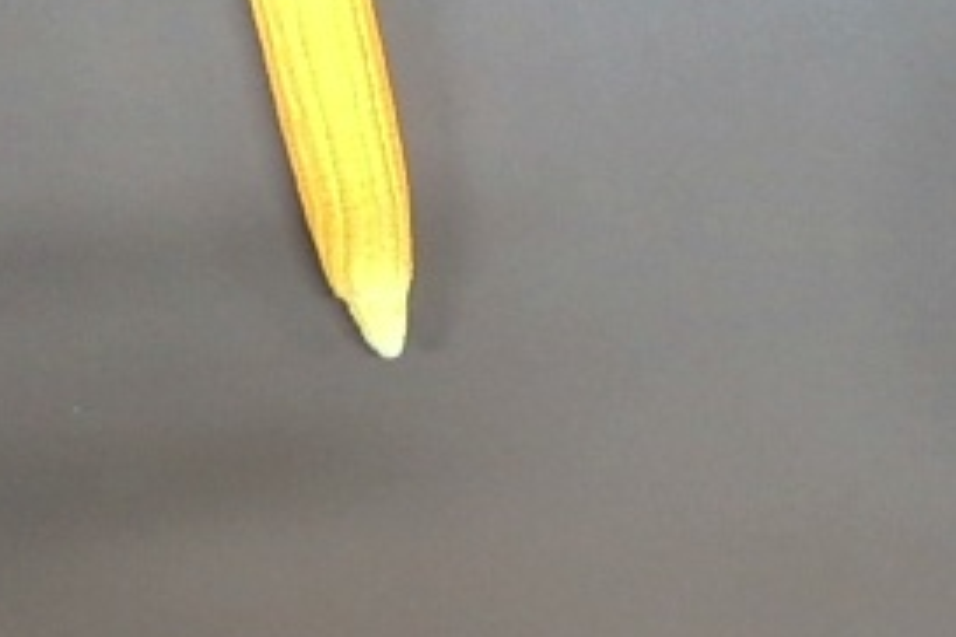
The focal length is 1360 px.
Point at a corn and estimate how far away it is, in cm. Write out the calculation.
Pixel: (327, 82)
Endpoints: (280, 120), (390, 96)
Apparent span = sqrt((390 - 280)^2 + (120 - 96)^2) = 113 px
Real span: about 4.6 cm
Distance from the camera = focal length * real span / apparent span = 1360 * 4.6 / 113 = 55.4 cm
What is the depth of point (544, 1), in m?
0.567
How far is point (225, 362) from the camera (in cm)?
61.0
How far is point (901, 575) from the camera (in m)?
0.618
